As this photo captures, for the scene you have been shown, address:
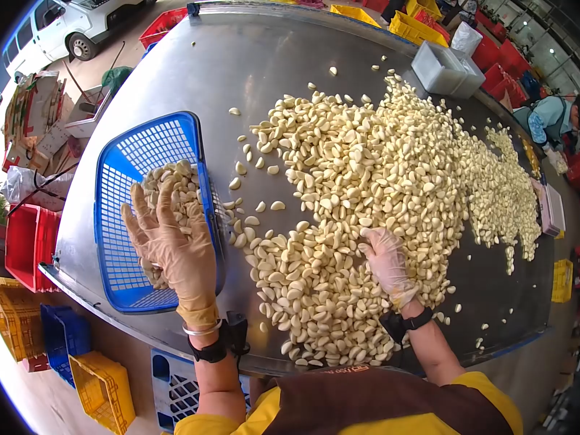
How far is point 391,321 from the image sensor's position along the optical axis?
0.371 m

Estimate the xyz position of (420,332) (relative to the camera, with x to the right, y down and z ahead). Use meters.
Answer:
(0.249, 0.223, 0.333)

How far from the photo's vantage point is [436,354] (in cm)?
29.4

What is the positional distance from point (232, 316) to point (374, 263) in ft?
0.926

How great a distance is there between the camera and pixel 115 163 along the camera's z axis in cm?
35.6

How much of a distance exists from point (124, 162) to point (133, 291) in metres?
0.270

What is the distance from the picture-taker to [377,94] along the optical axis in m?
0.619

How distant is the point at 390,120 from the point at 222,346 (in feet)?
2.128

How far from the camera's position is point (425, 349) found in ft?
1.029

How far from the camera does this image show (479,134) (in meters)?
0.682

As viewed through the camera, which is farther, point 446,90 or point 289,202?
point 446,90

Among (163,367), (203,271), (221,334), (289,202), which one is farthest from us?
(163,367)

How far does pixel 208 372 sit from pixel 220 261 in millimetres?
177

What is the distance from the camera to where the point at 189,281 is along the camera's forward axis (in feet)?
0.755

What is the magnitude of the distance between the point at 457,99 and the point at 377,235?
0.837 metres

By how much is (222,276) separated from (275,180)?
10.89 inches

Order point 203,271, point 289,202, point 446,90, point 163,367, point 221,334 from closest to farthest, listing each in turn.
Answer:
1. point 203,271
2. point 221,334
3. point 289,202
4. point 446,90
5. point 163,367

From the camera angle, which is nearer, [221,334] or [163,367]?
[221,334]

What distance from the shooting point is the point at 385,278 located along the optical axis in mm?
383

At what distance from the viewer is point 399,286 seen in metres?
0.368

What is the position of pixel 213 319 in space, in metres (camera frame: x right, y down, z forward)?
(-0.097, 0.126, 0.245)

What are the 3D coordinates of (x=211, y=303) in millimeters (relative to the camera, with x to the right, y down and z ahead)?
(-96, 103, 244)
